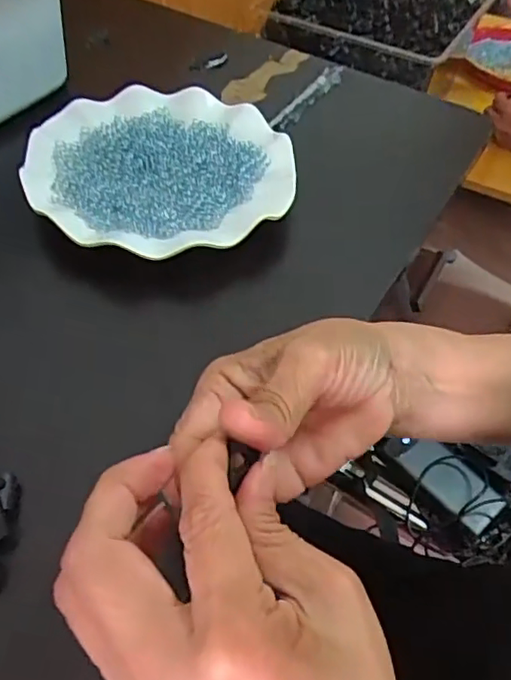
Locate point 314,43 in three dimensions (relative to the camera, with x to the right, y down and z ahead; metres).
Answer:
(0.080, -0.402, 0.817)

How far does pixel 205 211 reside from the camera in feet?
1.31

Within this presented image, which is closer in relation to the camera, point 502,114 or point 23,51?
point 23,51

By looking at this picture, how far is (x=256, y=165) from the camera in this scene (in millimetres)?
427

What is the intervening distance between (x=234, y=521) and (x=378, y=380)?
10.7cm

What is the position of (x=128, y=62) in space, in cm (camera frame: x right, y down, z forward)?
(-12.8, -28.0, 60.6)

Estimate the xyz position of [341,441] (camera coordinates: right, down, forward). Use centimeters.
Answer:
(3.9, 4.6, 27.3)

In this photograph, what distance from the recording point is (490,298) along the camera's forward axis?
133.5cm

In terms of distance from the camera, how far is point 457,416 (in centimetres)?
30.7

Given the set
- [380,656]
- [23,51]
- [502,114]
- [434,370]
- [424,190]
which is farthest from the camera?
[502,114]

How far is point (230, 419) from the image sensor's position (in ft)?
0.69

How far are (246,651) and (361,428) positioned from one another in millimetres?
134

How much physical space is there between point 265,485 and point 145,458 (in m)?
0.04

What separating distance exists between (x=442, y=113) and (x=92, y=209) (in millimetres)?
314

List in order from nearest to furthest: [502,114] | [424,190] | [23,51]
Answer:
[23,51] → [424,190] → [502,114]

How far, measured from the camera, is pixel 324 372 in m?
0.24

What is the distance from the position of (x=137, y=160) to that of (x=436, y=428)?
273 mm

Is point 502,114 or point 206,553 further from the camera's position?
point 502,114

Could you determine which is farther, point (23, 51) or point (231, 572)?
point (23, 51)

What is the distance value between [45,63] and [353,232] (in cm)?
30.4

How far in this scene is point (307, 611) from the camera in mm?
190

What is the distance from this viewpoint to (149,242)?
378 mm

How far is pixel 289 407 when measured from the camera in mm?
232
